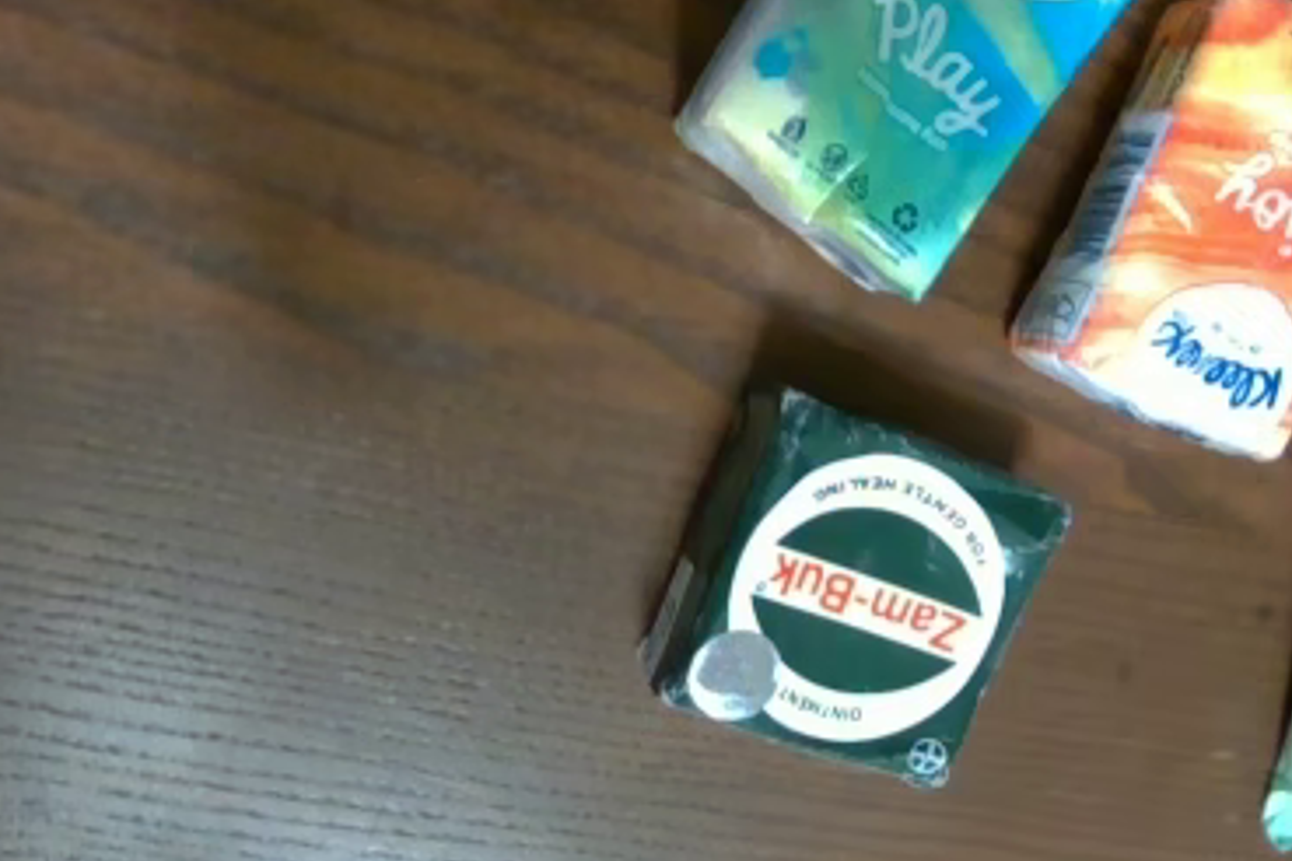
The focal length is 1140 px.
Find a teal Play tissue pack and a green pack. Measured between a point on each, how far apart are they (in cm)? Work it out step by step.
Teal Play tissue pack: pixel (901, 57), depth ≈ 18.1 cm
Green pack: pixel (870, 547), depth ≈ 20.6 cm
Offset across the image ≈ 7.8 cm
Depth offset = 20.6 − 18.1 = 2.5 cm
Distance = √(offset across the image² + depth offset²) = √(7.8² + 2.5²) = 8.2 cm
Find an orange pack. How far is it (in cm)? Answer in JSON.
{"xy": [1276, 141], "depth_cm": 20.2}
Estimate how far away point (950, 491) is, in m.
0.208
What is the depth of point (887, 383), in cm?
22.8
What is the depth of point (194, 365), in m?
0.198
